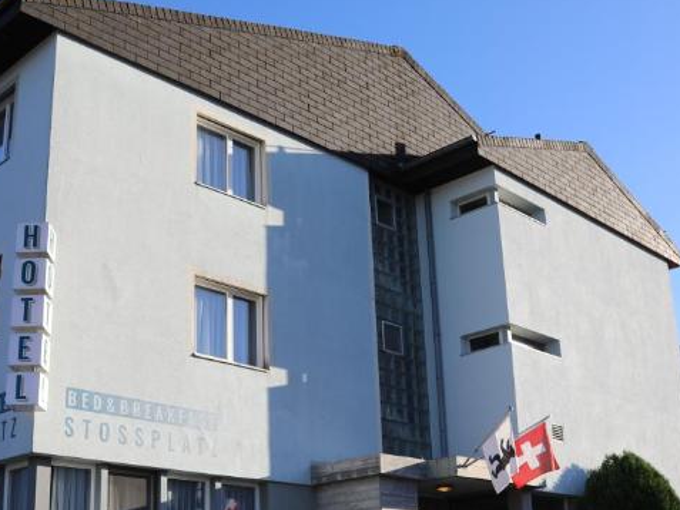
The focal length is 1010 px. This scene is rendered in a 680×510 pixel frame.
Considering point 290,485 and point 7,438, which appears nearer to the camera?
point 7,438

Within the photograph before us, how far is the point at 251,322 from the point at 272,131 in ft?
12.6

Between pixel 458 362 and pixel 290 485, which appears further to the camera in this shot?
pixel 458 362

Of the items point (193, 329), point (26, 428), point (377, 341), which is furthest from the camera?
point (377, 341)

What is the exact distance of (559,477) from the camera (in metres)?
19.9

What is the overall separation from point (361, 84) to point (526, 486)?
30.8 ft

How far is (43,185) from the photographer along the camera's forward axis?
49.0 feet

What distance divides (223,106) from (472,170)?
222 inches

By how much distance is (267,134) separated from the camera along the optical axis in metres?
19.0

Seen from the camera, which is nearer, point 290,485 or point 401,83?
point 290,485

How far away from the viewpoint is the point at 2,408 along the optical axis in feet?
46.6

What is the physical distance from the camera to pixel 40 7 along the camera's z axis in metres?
15.8

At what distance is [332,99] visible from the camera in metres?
21.2

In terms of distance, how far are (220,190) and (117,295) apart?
3.28m

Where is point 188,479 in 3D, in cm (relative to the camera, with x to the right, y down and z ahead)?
(-237, 351, 1553)

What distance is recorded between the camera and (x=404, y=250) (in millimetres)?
21106

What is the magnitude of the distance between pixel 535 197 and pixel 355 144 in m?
4.20

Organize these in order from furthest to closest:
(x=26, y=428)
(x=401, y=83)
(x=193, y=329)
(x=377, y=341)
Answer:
(x=401, y=83), (x=377, y=341), (x=193, y=329), (x=26, y=428)

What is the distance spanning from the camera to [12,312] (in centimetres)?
1369

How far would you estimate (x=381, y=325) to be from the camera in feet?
65.1

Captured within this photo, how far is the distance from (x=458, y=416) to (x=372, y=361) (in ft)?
7.48

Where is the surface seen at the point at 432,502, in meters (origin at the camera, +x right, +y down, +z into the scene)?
(1.84, 4.92, 19.86)

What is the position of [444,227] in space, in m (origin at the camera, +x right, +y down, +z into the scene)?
(2.17, -0.57, 21.42)
